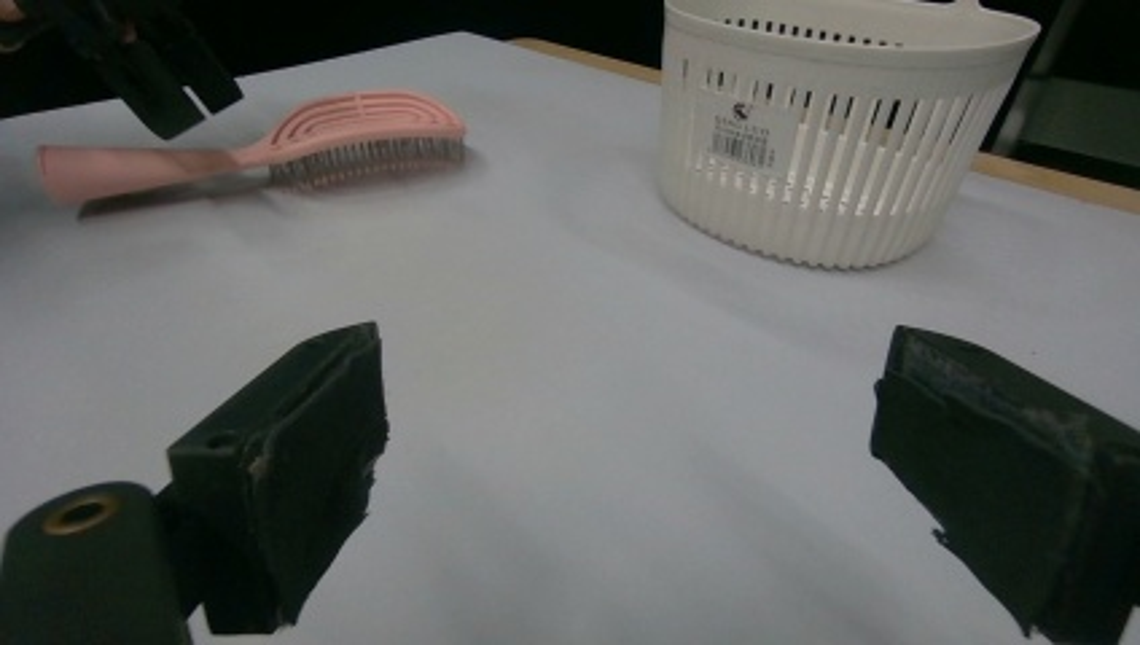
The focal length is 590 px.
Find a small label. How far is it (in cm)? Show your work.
Pixel: (746, 133)
Edge pixels: (739, 162), (753, 105)
Span in pixels = sqrt((753 - 739)**2 + (162 - 105)**2) = 59 px
True span ~ 2.5 cm
Distance from the camera = focal length * true span / span in pixels = 590 * 2.5 / 59 = 25.0 cm
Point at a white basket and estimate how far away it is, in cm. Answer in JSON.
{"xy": [832, 98], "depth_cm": 22.9}
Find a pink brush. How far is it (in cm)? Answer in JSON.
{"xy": [353, 135], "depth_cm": 33.7}
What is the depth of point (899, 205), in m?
0.258
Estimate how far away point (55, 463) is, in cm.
19.2
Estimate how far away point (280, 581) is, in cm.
6.4
